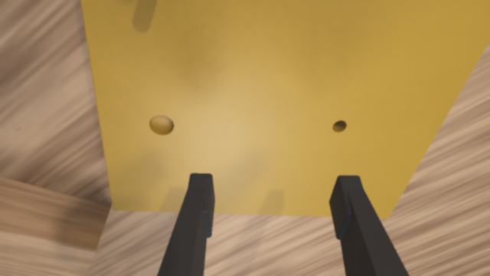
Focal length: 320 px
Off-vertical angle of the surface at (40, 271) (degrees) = 90
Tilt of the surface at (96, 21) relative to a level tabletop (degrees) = 0
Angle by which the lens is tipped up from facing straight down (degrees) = 36
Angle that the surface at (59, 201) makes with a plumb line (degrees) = 0
